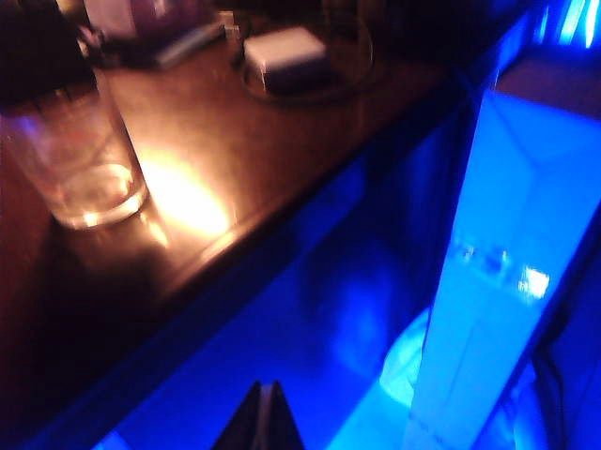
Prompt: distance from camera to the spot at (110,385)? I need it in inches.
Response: Roughly 9.5 inches

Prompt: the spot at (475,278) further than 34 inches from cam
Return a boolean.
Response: False

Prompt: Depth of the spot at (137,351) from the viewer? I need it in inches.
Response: Roughly 9.8 inches

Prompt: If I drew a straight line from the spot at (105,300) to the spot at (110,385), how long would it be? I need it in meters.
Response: Roughly 0.054 meters

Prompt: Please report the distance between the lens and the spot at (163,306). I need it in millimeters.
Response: Roughly 265 millimeters

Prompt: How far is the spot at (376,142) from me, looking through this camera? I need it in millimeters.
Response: Roughly 389 millimeters

